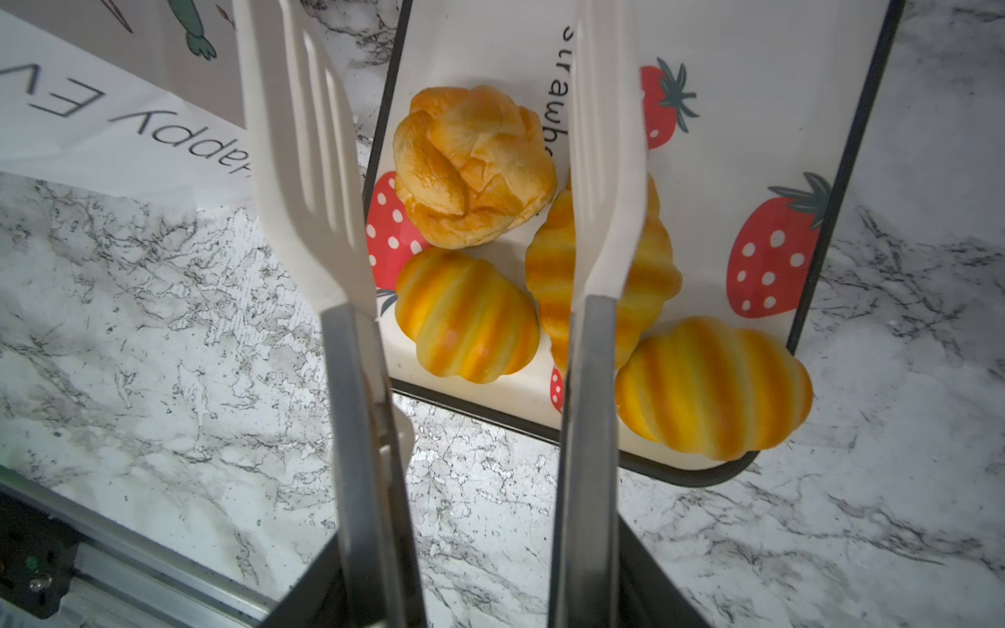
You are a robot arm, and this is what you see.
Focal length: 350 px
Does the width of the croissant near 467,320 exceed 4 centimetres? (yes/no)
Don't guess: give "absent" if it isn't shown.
yes

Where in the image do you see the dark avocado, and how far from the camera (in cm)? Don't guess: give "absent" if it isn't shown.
absent

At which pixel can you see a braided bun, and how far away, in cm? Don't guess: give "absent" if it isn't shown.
472,163, 19 centimetres

